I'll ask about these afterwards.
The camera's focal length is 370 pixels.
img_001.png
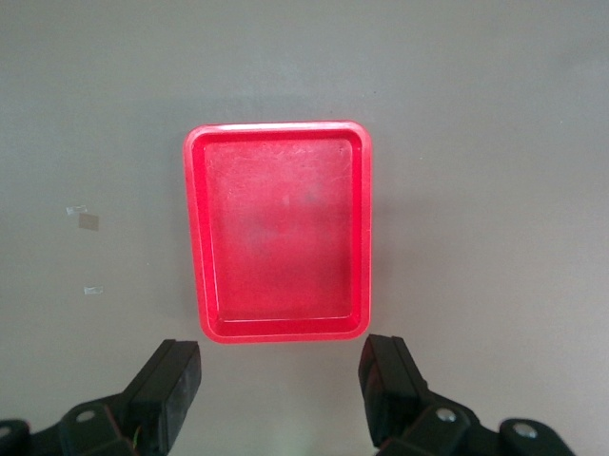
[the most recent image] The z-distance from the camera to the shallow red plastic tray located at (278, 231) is 56.7 centimetres.
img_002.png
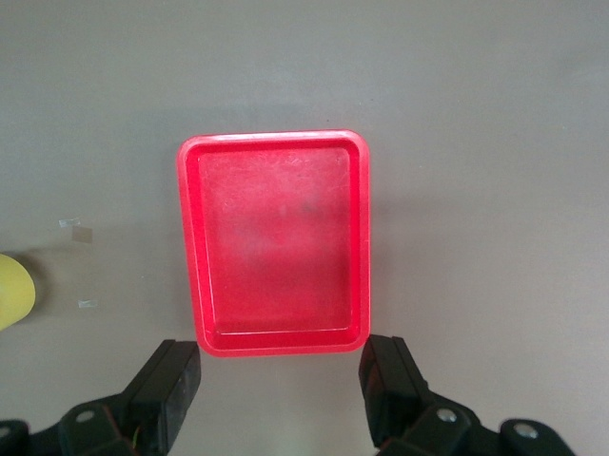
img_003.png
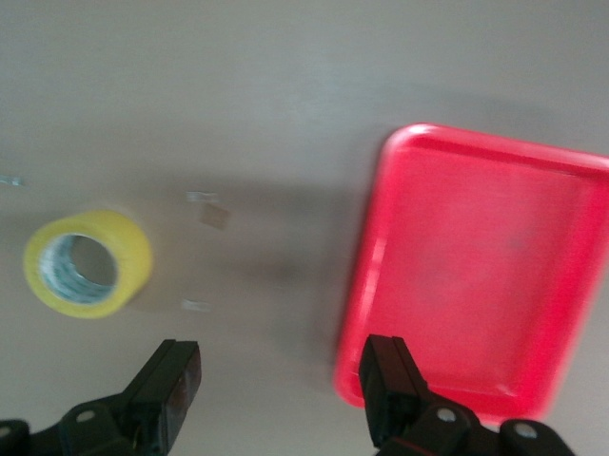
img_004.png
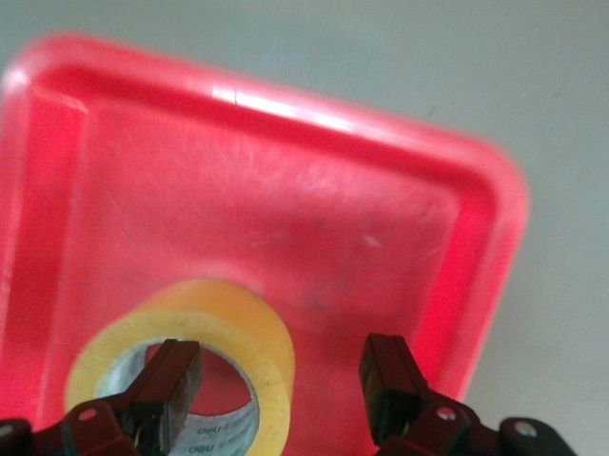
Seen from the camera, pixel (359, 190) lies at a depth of 20.8 centimetres.
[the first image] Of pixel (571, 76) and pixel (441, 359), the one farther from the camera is pixel (441, 359).
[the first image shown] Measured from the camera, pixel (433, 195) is 55.9 centimetres away.
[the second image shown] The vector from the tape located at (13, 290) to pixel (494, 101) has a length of 72.5 centimetres.
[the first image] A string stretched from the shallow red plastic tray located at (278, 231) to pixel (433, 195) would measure 24.2 centimetres.
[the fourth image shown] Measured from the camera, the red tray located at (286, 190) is 21.0 centimetres away.
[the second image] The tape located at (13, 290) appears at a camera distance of 51.0 centimetres.
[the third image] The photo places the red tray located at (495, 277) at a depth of 42.9 centimetres.
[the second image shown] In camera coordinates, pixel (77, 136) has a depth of 51.9 centimetres.
